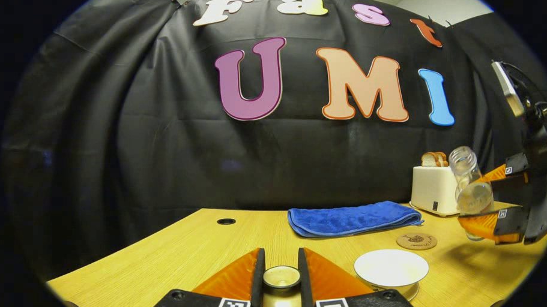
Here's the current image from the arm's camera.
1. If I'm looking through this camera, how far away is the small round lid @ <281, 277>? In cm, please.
10.0 centimetres.
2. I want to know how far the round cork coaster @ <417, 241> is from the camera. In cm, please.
26.0 centimetres.
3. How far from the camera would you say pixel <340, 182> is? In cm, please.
60.0 centimetres.
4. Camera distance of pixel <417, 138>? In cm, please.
56.9 centimetres.
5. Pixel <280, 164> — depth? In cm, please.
61.6 centimetres.
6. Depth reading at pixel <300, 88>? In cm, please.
60.2 centimetres.
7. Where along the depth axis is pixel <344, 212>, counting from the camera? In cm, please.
45.6 centimetres.
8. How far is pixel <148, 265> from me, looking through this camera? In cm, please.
21.1 centimetres.
